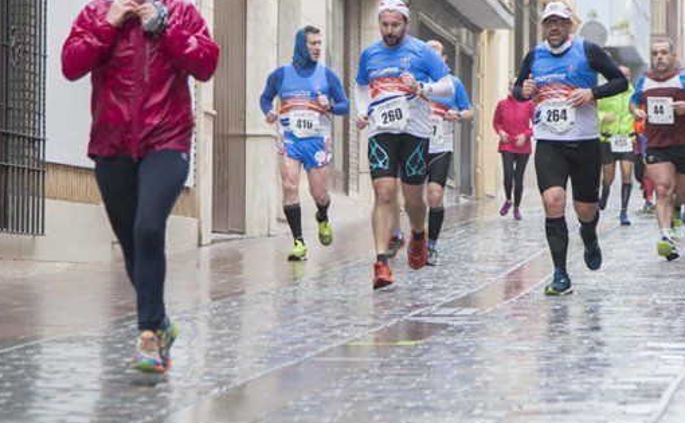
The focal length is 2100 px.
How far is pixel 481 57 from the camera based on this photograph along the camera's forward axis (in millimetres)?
39923

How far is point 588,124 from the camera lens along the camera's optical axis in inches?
527

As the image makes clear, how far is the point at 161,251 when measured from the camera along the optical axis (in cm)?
829

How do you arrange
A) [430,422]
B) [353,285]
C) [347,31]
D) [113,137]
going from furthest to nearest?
[347,31], [353,285], [113,137], [430,422]

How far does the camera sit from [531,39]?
4584 cm

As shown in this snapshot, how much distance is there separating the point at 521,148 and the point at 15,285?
8.29m

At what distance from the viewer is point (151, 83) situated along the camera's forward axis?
8296 mm

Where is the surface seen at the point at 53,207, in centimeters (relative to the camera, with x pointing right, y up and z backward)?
(-218, 3, -1590)

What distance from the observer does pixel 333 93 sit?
16611mm

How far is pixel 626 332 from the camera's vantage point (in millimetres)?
10000

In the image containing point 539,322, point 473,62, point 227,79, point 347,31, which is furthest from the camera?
point 473,62

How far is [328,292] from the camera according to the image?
516 inches

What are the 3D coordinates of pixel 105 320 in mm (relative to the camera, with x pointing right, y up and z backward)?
(-1246, -571, -11085)

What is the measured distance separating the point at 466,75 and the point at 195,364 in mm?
29704

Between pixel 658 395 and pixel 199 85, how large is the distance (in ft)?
39.5

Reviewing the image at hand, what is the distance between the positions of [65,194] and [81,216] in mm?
371

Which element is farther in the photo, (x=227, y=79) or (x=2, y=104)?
(x=227, y=79)

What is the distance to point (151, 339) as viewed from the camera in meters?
8.26

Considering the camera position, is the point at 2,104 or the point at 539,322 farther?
the point at 2,104

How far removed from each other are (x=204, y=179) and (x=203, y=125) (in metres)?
0.52

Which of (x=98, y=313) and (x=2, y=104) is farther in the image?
(x=2, y=104)

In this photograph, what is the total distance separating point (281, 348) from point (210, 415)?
7.76 feet

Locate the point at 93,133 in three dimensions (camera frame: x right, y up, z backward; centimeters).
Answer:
(-99, 31, -836)
